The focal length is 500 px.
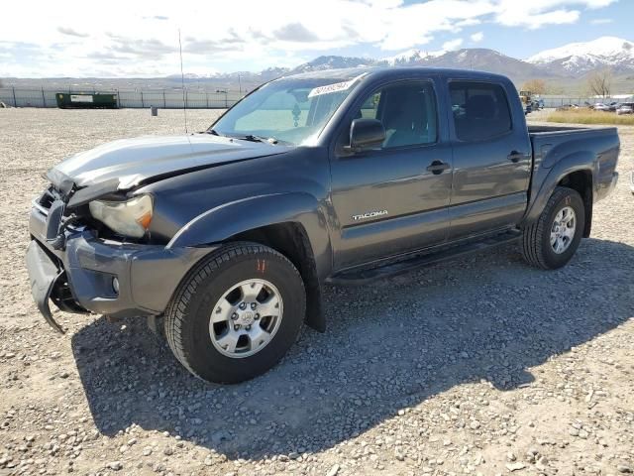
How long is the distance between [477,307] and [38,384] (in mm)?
3315

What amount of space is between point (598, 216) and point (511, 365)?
499 centimetres

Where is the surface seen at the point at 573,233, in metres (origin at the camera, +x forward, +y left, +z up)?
(5.20, -2.64, 0.05)

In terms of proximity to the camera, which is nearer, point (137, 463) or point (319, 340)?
point (137, 463)

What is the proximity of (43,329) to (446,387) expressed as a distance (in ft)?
9.66

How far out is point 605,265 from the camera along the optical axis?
530 cm

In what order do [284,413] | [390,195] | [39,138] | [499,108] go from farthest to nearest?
[39,138]
[499,108]
[390,195]
[284,413]

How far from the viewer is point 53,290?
2.97 m

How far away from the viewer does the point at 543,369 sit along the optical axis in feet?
11.1

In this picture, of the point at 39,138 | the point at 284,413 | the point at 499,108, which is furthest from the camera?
the point at 39,138

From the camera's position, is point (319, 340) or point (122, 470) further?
point (319, 340)

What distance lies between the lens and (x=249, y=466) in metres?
2.51

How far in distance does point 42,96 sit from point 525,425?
58361 millimetres

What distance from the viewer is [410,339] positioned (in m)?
3.73

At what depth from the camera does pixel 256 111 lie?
165 inches

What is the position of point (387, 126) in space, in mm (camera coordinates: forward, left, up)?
(3781, -531, 836)

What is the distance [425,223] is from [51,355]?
2.86m

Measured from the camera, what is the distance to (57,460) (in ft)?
8.26

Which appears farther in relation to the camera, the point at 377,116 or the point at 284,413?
the point at 377,116

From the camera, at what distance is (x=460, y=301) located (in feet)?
14.3

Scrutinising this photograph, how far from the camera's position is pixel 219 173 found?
116 inches

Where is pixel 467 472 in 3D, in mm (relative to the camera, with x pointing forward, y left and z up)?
(2459, -732, -1143)

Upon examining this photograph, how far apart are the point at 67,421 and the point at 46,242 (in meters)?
1.09
